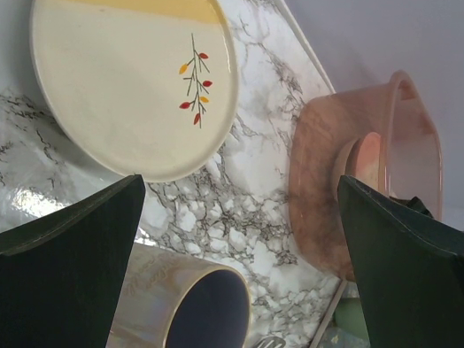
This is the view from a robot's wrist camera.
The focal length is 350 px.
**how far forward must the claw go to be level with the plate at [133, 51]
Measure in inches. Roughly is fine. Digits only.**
6

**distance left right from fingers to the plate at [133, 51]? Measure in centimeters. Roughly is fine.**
left: 9

